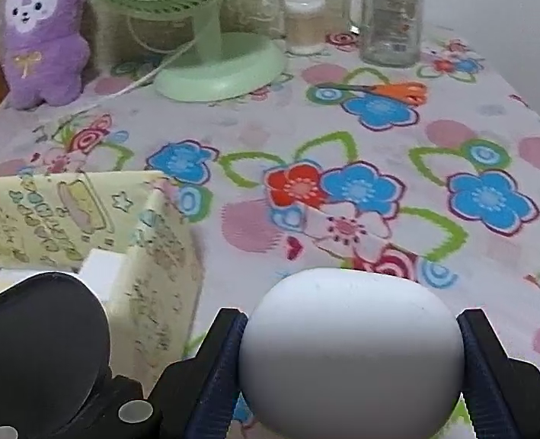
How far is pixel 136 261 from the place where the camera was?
9.03 inches

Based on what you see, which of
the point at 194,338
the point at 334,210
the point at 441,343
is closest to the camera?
the point at 441,343

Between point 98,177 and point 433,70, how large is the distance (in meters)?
0.439

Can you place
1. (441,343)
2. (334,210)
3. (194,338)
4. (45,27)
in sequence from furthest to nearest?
(45,27) > (334,210) > (194,338) > (441,343)

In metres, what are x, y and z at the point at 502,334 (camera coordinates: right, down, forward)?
(0.147, 0.077, 0.271)

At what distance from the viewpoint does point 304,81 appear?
54.3 centimetres

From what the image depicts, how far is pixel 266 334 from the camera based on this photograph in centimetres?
11.0

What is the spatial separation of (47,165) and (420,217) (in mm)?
388

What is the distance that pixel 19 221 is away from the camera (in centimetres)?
30.8

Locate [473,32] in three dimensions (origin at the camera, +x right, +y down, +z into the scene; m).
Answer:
(0.322, -0.306, 0.667)

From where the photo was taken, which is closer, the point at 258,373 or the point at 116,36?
the point at 258,373

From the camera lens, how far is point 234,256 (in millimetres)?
350

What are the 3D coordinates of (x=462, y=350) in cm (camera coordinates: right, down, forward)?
(4.4, 3.1, 10.0)

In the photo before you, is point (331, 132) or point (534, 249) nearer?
point (534, 249)

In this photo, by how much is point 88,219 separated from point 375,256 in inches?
8.00

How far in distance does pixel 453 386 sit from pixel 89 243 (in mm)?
274

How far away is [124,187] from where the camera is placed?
0.281 metres

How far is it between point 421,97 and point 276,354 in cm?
45.4

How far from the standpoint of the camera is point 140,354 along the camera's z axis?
220 mm

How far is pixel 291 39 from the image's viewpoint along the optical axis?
59.8cm

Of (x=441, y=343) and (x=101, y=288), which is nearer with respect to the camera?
(x=441, y=343)

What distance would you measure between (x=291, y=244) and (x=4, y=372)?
0.808ft

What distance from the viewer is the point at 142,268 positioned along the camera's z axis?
0.758ft
